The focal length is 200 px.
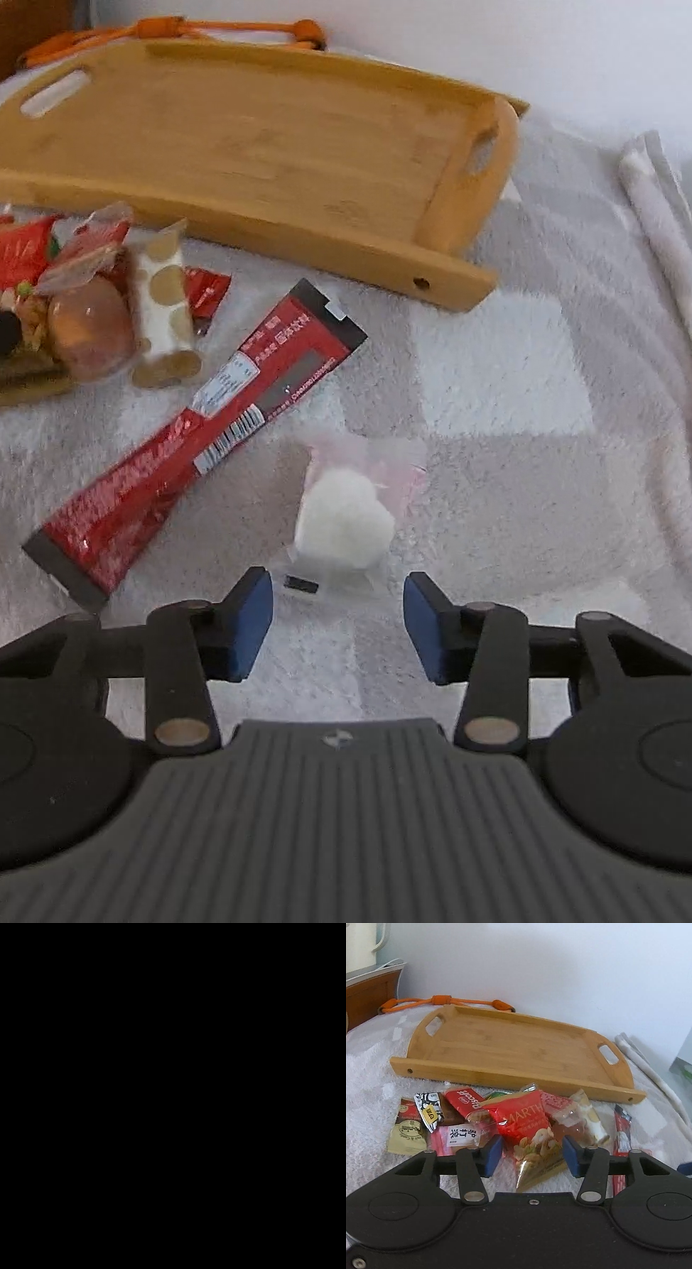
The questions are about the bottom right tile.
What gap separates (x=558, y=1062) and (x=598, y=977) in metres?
0.36

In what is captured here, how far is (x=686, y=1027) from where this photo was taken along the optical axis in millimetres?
468

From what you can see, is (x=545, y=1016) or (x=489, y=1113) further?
(x=545, y=1016)

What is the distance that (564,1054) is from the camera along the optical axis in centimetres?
35.2

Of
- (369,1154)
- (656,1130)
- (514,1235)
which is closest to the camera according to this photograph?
(514,1235)

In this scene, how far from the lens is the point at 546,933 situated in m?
0.42

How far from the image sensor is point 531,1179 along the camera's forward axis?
6.61 inches

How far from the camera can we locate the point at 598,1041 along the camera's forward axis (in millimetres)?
403

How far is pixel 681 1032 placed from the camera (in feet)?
1.60

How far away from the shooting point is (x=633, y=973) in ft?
1.42

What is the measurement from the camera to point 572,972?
19.02 inches

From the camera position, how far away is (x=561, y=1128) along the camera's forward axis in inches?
7.31

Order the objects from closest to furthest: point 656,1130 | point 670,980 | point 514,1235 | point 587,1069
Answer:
point 514,1235 < point 656,1130 < point 587,1069 < point 670,980

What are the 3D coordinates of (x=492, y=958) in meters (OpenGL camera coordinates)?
(-0.089, 0.417, -0.499)

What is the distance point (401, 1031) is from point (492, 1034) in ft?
0.63

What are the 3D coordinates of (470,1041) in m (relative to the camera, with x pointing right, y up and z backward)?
(-0.084, 0.091, -0.322)

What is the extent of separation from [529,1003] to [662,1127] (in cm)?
50.2

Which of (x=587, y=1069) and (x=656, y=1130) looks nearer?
(x=656, y=1130)

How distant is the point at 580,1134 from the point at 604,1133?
38 millimetres

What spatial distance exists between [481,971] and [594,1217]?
660 mm

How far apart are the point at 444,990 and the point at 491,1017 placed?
0.31 meters

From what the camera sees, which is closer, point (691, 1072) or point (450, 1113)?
point (450, 1113)

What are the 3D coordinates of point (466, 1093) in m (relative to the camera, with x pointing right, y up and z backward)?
(-0.058, 0.003, -0.213)
